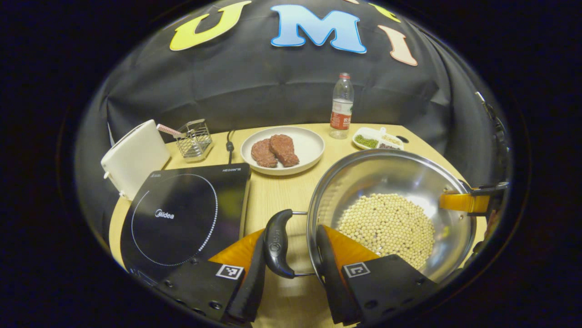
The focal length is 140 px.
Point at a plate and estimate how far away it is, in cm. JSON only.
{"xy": [308, 141], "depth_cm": 40.5}
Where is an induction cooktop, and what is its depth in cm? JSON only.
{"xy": [184, 219], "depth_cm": 15.6}
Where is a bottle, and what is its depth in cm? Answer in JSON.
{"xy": [342, 98], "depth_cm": 34.6}
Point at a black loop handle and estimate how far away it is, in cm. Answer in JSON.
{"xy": [275, 244], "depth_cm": 10.9}
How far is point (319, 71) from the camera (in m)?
0.392
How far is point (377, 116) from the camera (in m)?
0.517
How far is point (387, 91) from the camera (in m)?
0.431
